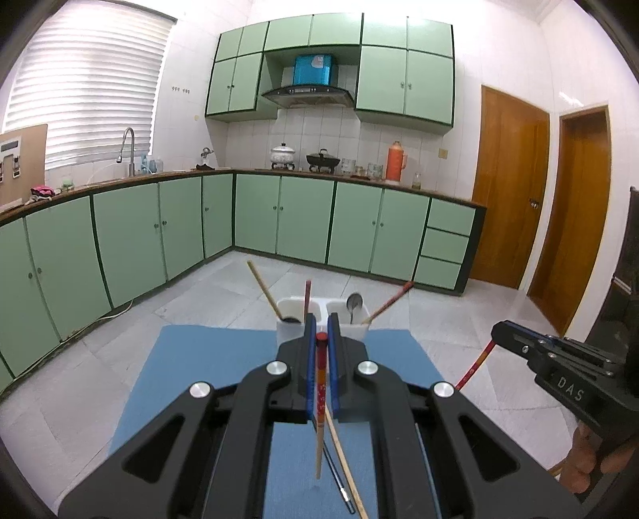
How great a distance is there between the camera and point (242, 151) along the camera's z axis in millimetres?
2507

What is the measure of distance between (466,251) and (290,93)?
76.85 inches

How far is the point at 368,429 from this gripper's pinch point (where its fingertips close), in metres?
0.288

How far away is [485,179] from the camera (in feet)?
6.211

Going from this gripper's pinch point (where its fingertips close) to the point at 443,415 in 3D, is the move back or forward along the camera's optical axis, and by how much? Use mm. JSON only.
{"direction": "back", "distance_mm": 79}

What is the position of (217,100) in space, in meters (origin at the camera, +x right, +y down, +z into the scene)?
(-1.049, -1.623, 1.915)

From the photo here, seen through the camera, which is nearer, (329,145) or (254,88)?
(254,88)

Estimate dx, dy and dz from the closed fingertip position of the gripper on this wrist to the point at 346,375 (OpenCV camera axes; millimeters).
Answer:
(8, 2, -58)

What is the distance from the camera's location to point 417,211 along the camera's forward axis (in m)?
1.706

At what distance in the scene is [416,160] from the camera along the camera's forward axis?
205.5 cm

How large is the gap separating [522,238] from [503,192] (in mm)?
544

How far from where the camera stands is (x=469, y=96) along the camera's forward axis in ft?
5.386

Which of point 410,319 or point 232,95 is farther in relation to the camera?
point 232,95

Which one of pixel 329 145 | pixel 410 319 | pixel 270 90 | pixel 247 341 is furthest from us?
pixel 329 145

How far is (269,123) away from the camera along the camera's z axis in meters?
2.316

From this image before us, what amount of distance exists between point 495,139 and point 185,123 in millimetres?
2987

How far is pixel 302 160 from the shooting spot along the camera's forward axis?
236.1cm

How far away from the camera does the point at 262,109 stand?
1.960m

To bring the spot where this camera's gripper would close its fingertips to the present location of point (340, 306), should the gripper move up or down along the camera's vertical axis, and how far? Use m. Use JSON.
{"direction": "down", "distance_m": 0.042}

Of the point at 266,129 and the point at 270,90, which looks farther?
the point at 266,129

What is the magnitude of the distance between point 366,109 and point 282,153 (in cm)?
84.4

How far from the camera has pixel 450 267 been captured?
176.9 cm

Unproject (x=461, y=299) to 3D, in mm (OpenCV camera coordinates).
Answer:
(1181, 311, 1811)

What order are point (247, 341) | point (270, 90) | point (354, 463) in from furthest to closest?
point (270, 90) → point (247, 341) → point (354, 463)

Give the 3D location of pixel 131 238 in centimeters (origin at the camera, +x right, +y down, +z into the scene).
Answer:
(-112.1, -14.2, 112.9)

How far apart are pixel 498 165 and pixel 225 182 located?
2.576 metres

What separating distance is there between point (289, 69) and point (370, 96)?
1148 millimetres
